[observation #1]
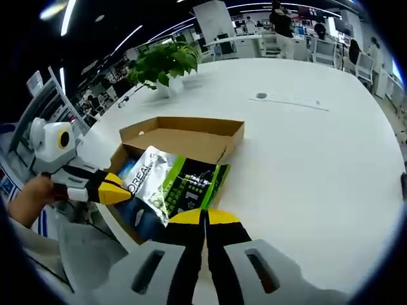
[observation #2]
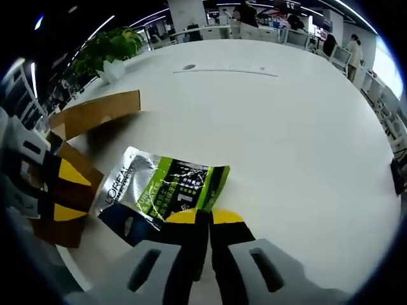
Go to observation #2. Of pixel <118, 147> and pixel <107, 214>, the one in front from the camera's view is pixel <107, 214>.
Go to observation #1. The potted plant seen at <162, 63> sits nineteen inches from the camera.
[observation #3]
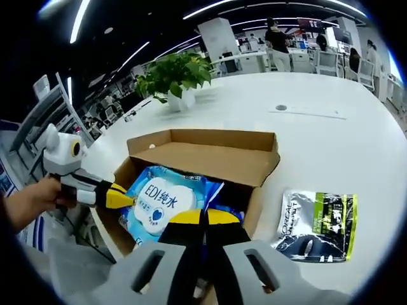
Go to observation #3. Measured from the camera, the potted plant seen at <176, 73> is twenty inches away.
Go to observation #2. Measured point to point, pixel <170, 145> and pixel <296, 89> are eleven inches apart.
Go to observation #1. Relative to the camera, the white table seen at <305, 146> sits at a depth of ten inches.
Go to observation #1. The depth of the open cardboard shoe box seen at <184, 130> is fifteen inches.
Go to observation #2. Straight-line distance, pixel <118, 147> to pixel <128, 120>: three inches.
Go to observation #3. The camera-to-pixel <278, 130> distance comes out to twelve inches.
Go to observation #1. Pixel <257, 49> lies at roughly eighty-nine inches from the camera.
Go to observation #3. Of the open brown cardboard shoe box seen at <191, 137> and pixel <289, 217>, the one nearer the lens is pixel <289, 217>.
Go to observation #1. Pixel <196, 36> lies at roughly one hundred sixty inches from the camera.
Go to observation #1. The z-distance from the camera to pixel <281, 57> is sixty-nine inches.
